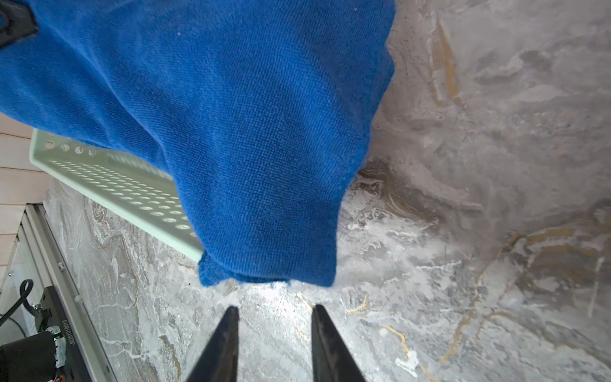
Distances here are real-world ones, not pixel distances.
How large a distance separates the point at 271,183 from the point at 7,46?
0.20 meters

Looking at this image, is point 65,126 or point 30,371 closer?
point 65,126

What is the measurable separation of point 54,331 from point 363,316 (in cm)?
44.4

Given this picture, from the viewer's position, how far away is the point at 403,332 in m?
0.16

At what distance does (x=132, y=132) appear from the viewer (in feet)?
0.48

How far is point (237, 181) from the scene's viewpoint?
0.11 metres

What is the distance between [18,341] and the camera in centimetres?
29.5

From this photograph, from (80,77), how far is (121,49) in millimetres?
57

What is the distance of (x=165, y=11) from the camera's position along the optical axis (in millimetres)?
120

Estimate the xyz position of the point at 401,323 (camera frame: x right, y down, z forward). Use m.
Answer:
(0.058, 0.075, 0.164)

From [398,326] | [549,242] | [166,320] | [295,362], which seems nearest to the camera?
[549,242]

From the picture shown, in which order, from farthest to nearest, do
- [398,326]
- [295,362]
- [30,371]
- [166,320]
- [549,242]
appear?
[30,371] → [166,320] → [295,362] → [398,326] → [549,242]

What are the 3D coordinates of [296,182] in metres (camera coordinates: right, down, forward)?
(-0.005, -0.004, 0.110)

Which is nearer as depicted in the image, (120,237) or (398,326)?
(398,326)

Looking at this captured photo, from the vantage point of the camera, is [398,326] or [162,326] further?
[162,326]

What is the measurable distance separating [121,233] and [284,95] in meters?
0.31

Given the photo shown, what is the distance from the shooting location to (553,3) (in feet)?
0.47

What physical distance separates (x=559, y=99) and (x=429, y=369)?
152 mm

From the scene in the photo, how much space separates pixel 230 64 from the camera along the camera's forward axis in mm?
107

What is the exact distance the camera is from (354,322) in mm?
176

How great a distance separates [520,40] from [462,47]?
2.6 centimetres

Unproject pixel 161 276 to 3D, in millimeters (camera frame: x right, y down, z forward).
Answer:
(-159, 88, 259)

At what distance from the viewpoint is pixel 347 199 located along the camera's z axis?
0.18 m
